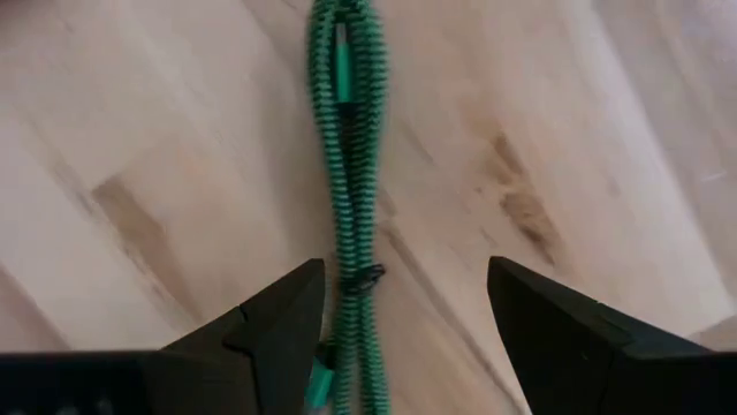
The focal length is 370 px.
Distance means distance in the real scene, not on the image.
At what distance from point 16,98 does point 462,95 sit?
0.151 metres

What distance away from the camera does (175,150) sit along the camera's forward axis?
0.128 meters

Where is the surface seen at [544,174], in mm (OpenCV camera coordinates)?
(57, -11, 126)

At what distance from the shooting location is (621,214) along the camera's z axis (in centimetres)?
12.8

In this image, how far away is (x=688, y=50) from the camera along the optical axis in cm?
11.7

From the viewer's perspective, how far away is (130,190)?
13.2 cm

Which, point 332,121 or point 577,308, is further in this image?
point 332,121

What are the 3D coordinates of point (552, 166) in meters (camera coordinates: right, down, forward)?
(0.059, -0.014, 0.126)

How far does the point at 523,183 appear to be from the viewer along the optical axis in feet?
0.417

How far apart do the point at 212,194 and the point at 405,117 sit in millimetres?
72

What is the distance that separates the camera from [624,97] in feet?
0.395

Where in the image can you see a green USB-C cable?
(344, 173)

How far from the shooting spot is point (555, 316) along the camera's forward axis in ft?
0.241

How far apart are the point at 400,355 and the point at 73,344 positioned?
12.7 centimetres

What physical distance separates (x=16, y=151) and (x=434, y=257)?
0.152 metres

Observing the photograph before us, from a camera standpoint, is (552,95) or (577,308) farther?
(552,95)

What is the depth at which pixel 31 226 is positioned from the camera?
0.446ft
